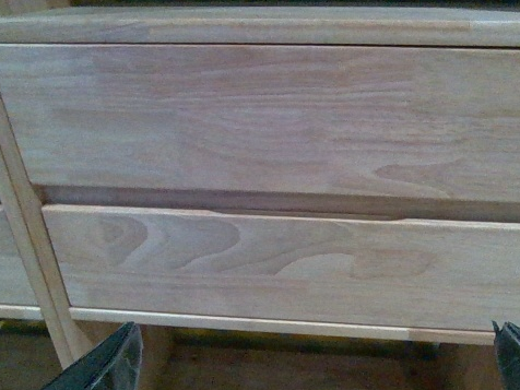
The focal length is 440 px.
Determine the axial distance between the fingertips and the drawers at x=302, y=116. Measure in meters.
0.300 meters.
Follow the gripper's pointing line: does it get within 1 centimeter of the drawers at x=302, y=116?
No.
